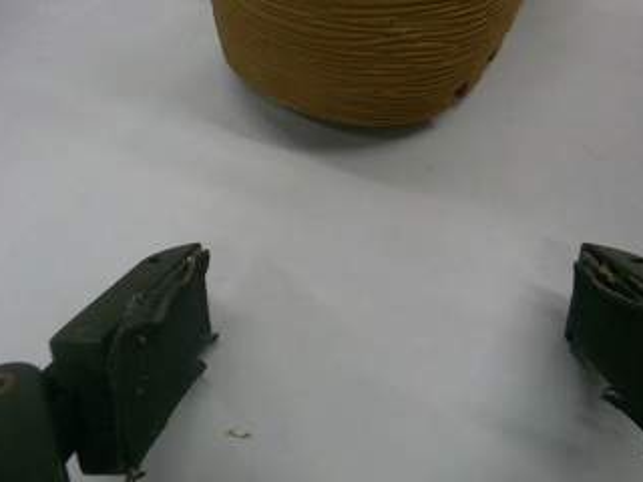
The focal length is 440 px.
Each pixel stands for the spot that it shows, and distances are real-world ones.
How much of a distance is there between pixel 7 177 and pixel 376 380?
0.118 meters

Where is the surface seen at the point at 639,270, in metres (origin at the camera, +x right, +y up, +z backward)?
(0.055, -0.005, -0.071)

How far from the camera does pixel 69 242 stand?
118 mm

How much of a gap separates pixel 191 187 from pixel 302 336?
0.176 feet

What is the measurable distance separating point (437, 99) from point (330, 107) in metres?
0.029

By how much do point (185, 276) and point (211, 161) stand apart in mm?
57

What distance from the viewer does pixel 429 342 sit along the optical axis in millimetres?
99

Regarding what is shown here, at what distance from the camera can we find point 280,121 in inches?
5.29

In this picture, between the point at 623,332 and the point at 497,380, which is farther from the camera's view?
the point at 497,380

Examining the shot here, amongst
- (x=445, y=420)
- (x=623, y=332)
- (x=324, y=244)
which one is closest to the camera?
(x=623, y=332)

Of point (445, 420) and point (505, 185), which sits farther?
point (505, 185)

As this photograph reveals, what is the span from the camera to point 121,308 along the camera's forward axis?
6.7 cm

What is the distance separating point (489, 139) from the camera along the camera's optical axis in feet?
0.416

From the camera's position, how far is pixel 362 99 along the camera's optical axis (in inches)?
4.38

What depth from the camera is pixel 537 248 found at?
10.9 cm

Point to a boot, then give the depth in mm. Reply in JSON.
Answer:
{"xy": [366, 55], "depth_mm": 101}

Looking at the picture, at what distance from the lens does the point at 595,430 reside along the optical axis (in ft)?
0.289

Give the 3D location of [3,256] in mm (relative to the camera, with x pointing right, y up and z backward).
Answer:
(-82, -4, -117)
